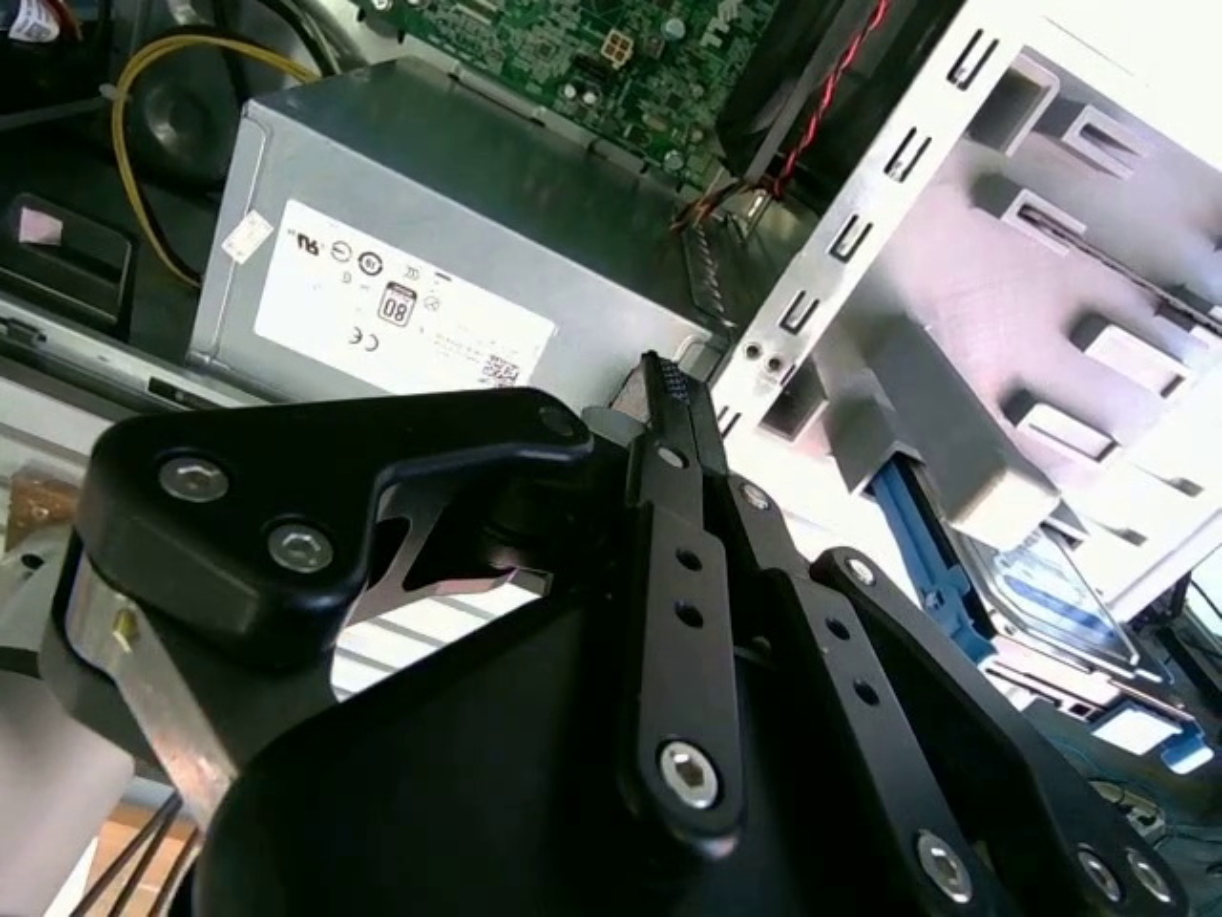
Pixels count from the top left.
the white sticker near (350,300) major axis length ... 7.7 cm.
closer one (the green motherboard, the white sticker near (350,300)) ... The white sticker.
